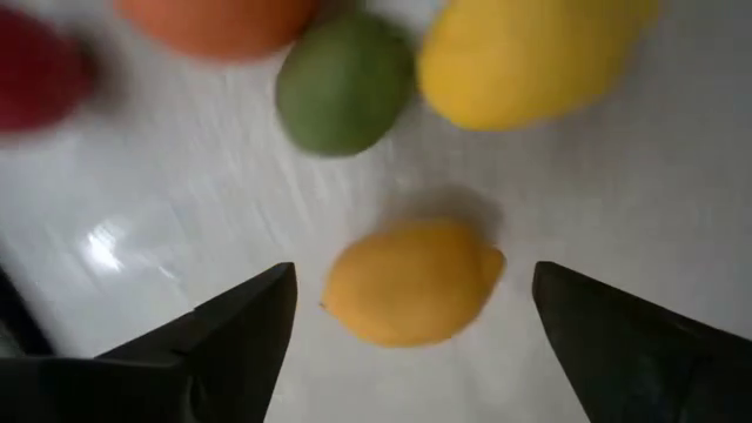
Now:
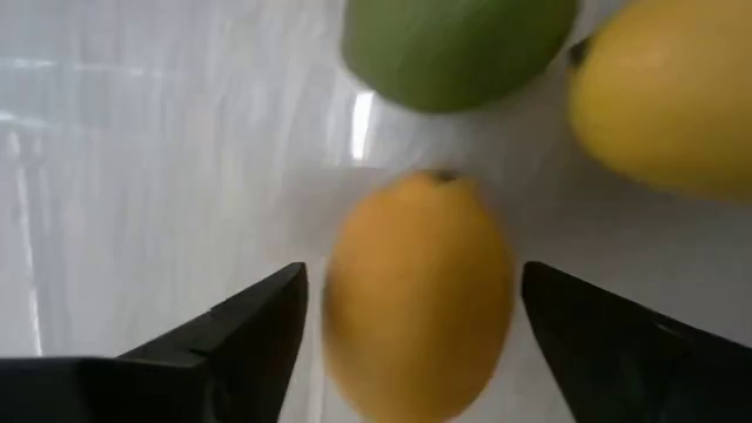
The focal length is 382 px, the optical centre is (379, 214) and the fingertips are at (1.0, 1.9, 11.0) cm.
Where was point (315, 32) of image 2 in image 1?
[278, 137]
